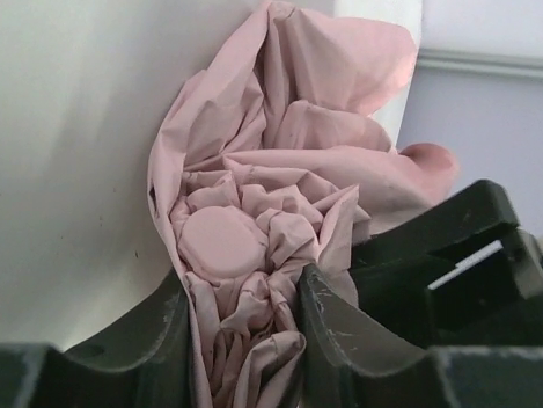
the surface at [107, 285]–the surface at [335, 13] distance:
0.234 m
the surface at [307, 170] → the surface at [203, 144] length:
0.038 m
distance camera to the surface at [203, 144]:
0.153 m
distant one of the surface at [107, 285], the surface at [112, 350]:
the surface at [107, 285]
measured depth of the surface at [307, 170]:
0.162 m
camera range to the surface at [335, 13]:
0.293 m
